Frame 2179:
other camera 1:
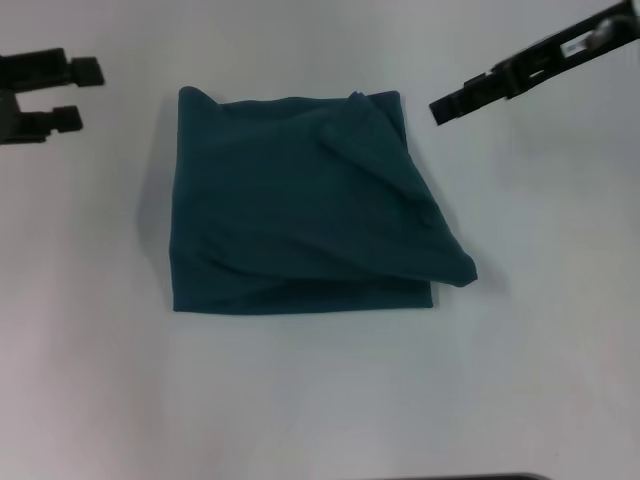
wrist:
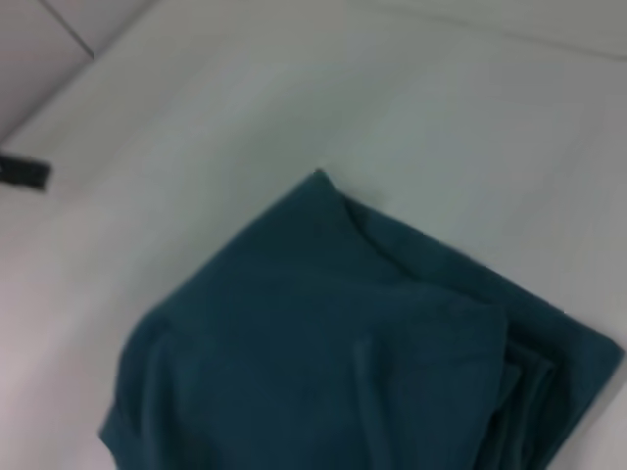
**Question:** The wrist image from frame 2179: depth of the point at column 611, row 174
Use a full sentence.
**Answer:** From the lens, the point at column 611, row 174 is about 0.362 m away.

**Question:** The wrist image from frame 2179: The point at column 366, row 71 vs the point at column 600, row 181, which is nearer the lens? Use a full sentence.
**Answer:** Out of the point at column 366, row 71 and the point at column 600, row 181, closest to the camera is the point at column 600, row 181.

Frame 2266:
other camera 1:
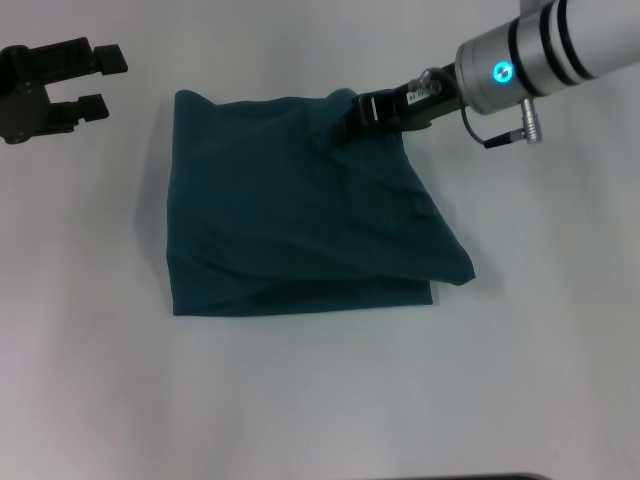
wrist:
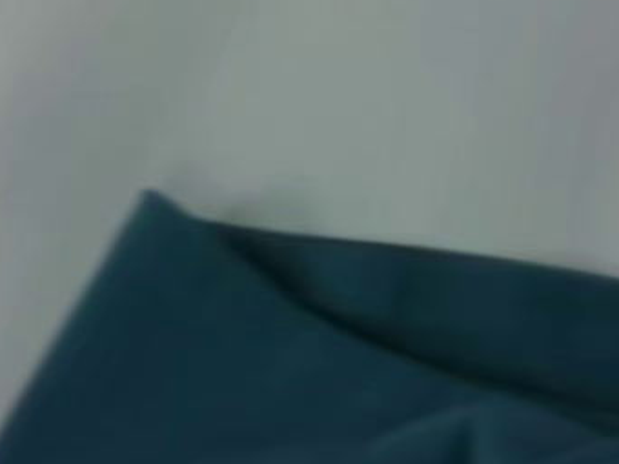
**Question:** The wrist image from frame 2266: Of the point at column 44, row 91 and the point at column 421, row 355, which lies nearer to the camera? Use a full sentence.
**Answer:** Between the point at column 44, row 91 and the point at column 421, row 355, the one more in the foreground is the point at column 421, row 355.

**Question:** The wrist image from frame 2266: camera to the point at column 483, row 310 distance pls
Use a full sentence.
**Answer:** Along the camera's viewing axis, the point at column 483, row 310 is 0.272 m out.

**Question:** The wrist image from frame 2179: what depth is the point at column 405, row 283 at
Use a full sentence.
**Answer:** Measured from the camera, the point at column 405, row 283 is 0.372 m away.

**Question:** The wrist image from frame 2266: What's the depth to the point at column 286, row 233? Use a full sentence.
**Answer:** The depth of the point at column 286, row 233 is 0.315 m.

